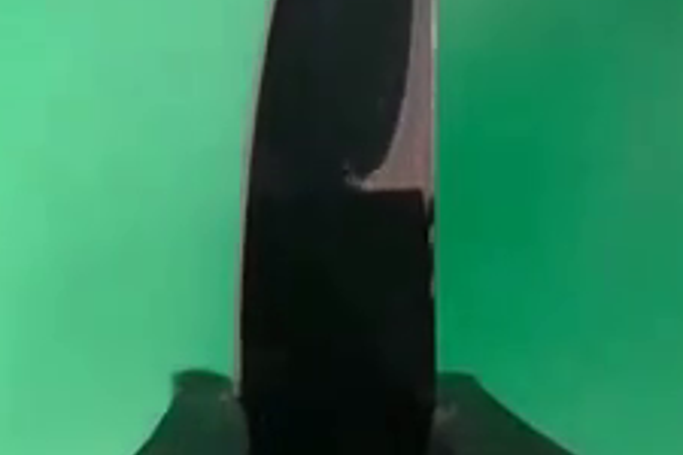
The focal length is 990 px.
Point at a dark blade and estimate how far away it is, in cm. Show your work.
Position in the image: (338, 268)
Edge pixels: (244, 292), (429, 293)
Span in pixels = sqrt((429 - 244)^2 + (293 - 292)^2) = 185 px
True span ≈ 1.7 cm
Distance from the camera = focal length * true span / span in pixels = 990 * 1.7 / 185 = 9.1 cm
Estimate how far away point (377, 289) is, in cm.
9.3
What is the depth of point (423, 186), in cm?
9.0
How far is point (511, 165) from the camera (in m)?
0.136
